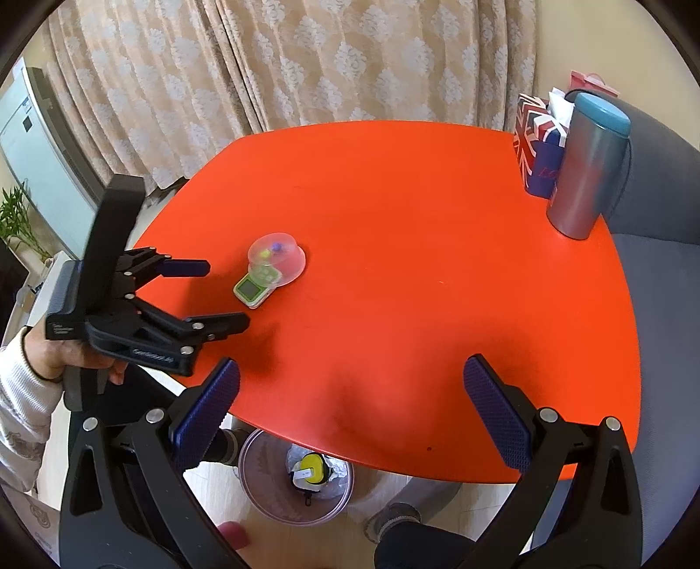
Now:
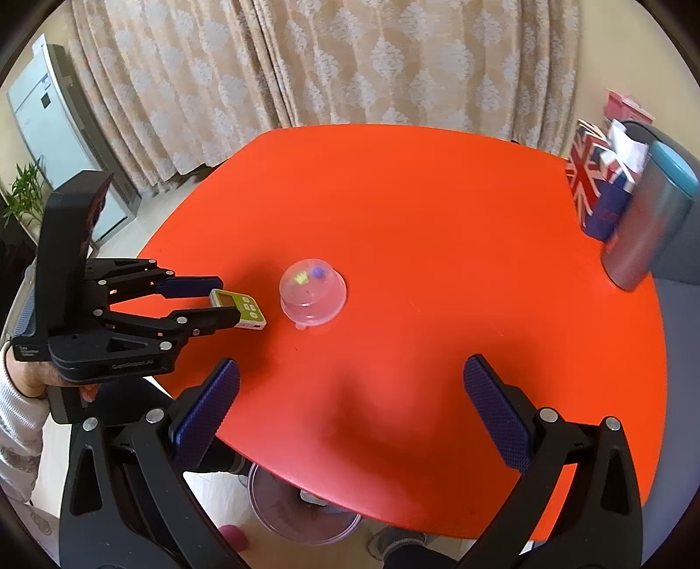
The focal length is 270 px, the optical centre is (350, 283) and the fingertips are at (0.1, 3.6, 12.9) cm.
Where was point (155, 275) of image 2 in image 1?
[157, 260]
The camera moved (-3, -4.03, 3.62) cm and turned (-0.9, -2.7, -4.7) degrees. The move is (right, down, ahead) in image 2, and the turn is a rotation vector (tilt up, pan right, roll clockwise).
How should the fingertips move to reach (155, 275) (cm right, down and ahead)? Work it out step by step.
Match in image 1: (157, 260)
Lens distortion: too large to triangulate
Depth ≈ 17.7 cm
Right of the camera ≈ -15.9 cm
Down from the camera ≈ -0.7 cm
From the fingertips = (right, down, depth) − fingertips = (-15.9, -0.7, 17.7) − (0.1, 3.6, 12.9) = (-16.0, -4.3, 4.8) cm
Would closing now pinch that exact spot? no
